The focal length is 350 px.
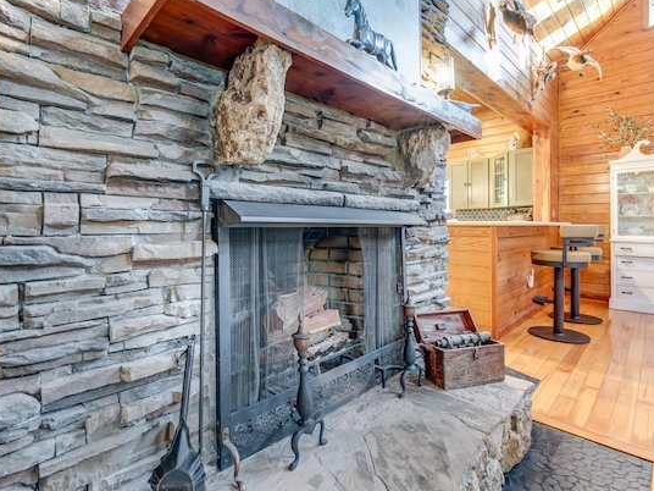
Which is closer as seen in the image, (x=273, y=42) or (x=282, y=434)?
(x=273, y=42)

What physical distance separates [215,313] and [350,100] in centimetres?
101

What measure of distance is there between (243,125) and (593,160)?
18.5 feet

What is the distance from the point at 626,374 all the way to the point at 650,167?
9.93 ft

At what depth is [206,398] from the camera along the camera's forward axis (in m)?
1.15

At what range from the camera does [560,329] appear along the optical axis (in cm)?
343

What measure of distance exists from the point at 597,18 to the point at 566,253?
3639 mm

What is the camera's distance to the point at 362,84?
1.30 m

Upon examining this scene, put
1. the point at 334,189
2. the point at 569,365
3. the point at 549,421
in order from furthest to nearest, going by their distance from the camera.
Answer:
the point at 569,365 → the point at 549,421 → the point at 334,189

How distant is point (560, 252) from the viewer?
3.47m

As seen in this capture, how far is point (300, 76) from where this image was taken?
1250 millimetres

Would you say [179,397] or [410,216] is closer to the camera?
[179,397]

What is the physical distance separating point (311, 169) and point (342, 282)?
659mm

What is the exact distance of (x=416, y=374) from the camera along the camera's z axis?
6.33 ft

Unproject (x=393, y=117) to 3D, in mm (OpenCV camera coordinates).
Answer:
(317, -618, 1734)

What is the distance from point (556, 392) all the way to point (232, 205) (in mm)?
2403

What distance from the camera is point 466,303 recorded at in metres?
3.40

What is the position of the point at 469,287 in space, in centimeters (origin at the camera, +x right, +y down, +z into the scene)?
(130, 39, 337)

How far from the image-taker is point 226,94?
113cm

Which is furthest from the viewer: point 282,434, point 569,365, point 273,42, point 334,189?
point 569,365

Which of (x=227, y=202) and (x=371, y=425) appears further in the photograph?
(x=371, y=425)

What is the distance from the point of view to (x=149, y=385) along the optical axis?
104 centimetres

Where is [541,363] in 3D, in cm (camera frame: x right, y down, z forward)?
(163, 90, 282)
